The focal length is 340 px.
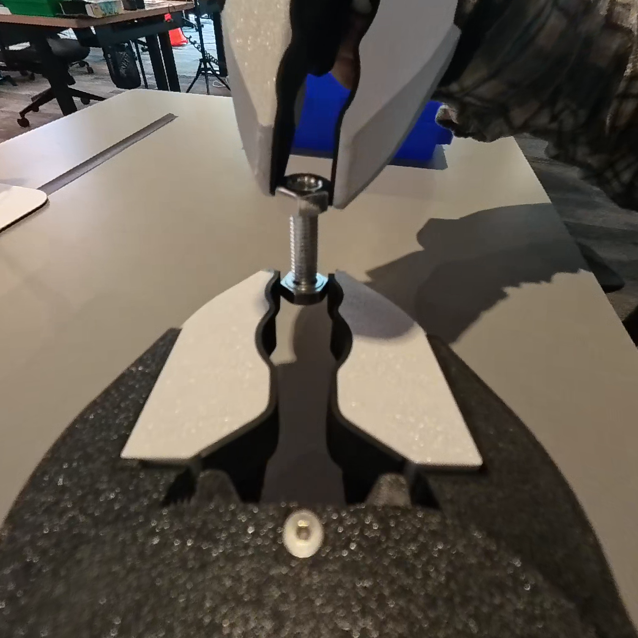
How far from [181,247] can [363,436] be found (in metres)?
0.302

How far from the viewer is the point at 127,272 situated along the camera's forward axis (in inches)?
11.48

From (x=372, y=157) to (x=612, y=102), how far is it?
263mm

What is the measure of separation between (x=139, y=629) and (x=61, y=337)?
0.259 meters

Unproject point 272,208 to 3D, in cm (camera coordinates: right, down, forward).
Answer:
(-5.4, -12.7, 37.7)

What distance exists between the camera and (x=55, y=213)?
0.350m

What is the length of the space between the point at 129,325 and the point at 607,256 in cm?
203.8

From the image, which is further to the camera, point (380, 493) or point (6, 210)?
point (6, 210)

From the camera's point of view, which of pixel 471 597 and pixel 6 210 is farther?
pixel 6 210

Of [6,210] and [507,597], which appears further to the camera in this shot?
[6,210]

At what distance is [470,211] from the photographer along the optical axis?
393mm

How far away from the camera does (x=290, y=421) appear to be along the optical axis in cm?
20.9

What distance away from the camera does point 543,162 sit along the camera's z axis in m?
2.359

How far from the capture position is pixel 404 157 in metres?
0.484

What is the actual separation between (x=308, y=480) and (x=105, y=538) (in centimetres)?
15.1

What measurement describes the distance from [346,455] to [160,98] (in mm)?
813

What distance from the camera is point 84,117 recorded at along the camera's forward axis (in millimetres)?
556

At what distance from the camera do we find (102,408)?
0.071 m

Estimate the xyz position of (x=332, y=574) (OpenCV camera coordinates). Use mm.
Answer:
(2, 34, 48)

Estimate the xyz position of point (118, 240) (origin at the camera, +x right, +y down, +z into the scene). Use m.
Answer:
(-0.198, -0.078, 0.322)

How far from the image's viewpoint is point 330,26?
0.124 m
